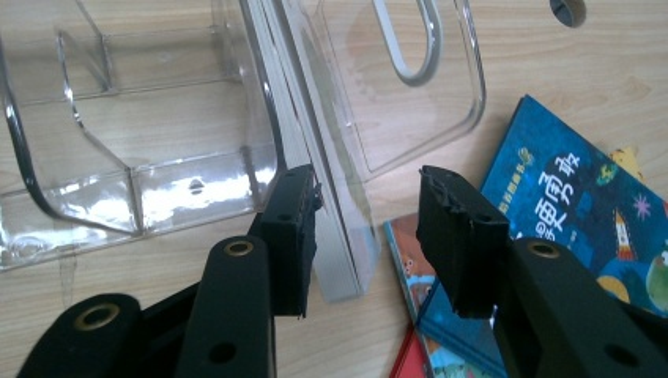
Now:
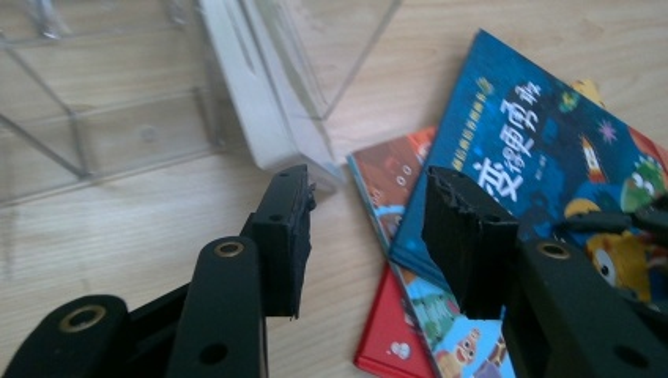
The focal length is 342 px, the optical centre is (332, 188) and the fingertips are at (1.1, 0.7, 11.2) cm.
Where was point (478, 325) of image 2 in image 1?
out of view
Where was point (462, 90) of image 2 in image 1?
[502, 161]
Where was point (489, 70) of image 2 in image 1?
[531, 139]
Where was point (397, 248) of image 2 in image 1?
[425, 320]
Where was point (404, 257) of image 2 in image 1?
[431, 330]
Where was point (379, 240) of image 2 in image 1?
[407, 308]
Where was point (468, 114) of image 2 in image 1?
[506, 186]
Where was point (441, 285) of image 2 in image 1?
[463, 356]
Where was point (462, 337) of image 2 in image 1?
out of view
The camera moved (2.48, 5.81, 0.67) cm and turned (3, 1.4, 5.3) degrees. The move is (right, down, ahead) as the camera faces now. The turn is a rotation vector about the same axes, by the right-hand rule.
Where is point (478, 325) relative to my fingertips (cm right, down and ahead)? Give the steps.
In image 1: out of view, so can't triangulate
Depth by eye: about 23.4 cm
Right of the camera: about 10.1 cm
Down from the camera: about 9.5 cm
From the fingertips = (right, down, depth) - fingertips = (10.1, 9.5, 23.4) - (1.1, 0.7, 11.2) = (9.0, 8.8, 12.2) cm
Would closing now pinch that exact spot? no
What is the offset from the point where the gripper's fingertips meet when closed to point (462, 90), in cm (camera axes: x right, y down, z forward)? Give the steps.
In image 1: (502, 161)
Lens distortion: small
Corrected for the turn = (502, 161) rotated by (-3, -1.4, -5.3) degrees = (489, 164)
Parallax in y = 164 - 90 = 74 px
Pixels from centre = 164 - 188 = -24 px
Depth = (focal length * move down - pixels from centre * move ahead) / parallax = (342 * 5.81 - (-24) * 0.67) / 74 = (1987.02 - (-16.08)) / 74 = 2003.1 / 74 = 27.1 cm
Right of the camera = (x - centre x) * depth / focal length = (462 - 332) * 27.1 / 342 = 10.3 cm
Down from the camera = (y - centre y) * depth / focal length = (90 - 188) * 27.1 / 342 = -7.8 cm
From the fingertips = (right, down, depth) - fingertips = (10.3, -7.8, 27.1) - (1.1, 0.7, 11.2) = (9.2, -8.5, 15.9) cm
Would closing now pinch that exact spot? no
